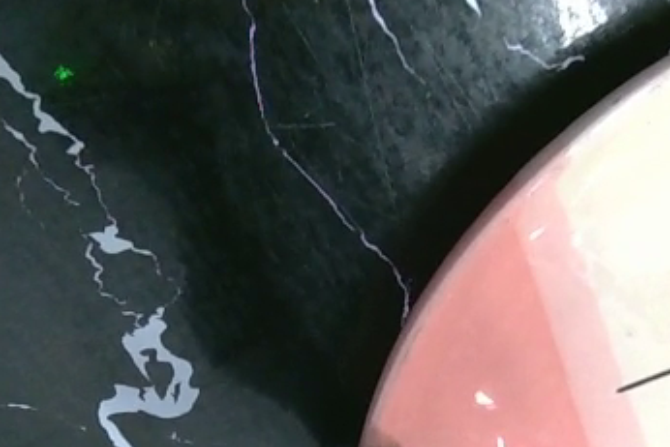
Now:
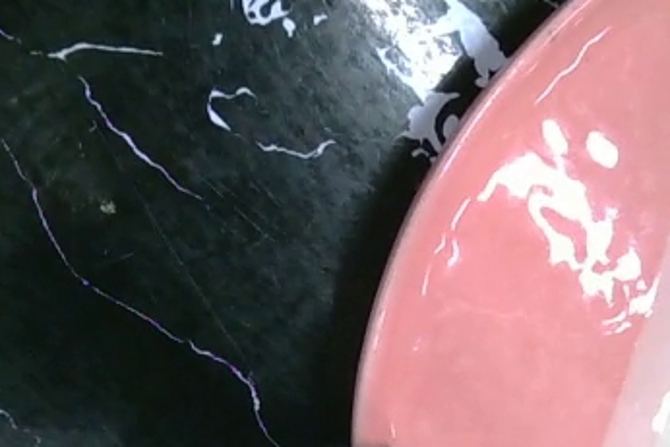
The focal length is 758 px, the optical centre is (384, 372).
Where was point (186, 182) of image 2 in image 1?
[415, 62]
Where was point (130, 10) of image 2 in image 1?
out of view
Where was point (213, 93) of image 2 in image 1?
out of view
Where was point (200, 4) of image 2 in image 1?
out of view
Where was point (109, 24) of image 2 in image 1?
out of view
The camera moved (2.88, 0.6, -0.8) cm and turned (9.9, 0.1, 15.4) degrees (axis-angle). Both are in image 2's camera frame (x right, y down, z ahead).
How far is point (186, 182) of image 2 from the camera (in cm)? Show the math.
Same point in image 1: (415, 62)
Lens distortion: small
Without the rotation = (415, 62) rotated by (-9.9, -0.1, -15.4) degrees = (350, 208)
Disparity in x = 350 - 186 = 164 px
Pixels from centre = 350 - 384 = -34 px
Depth = (focal length * move right - pixels from centre * move ahead) / disparity = (758 * 2.88 - (-34) * (-0.8)) / 164 = (2183.04 - 27.2) / 164 = 2155.84 / 164 = 13.1 cm
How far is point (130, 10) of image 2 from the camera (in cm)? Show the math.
Same point in image 1: out of view, so can't triangulate
Depth ~ 12.1 cm
